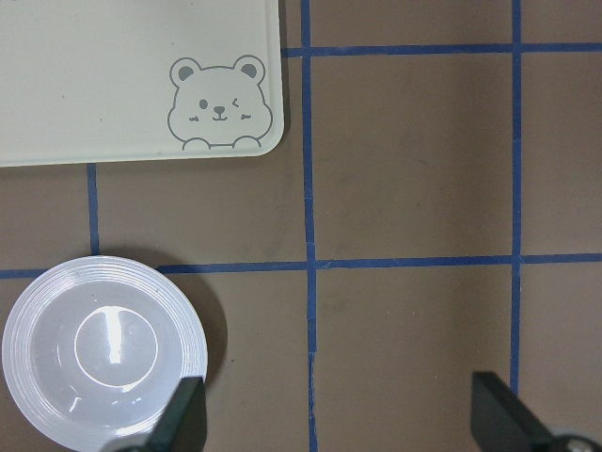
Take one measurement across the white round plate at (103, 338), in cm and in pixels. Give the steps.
True span ≈ 22.1 cm
Edge pixels: (27, 417), (168, 281)
Span in the image = √((168 - 27)² + (417 - 281)²) = 196 px
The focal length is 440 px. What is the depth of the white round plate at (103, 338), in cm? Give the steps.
Distance from the camera = focal length × true span / span in the image = 440 × 22.1 / 196 = 49.6 cm
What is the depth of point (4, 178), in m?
0.492
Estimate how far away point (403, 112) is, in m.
0.494
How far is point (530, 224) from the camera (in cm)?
50.5
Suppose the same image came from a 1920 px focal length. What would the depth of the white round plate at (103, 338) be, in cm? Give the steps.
Distance from the camera = focal length × true span / span in the image = 1920 × 22.1 / 196 = 216.5 cm
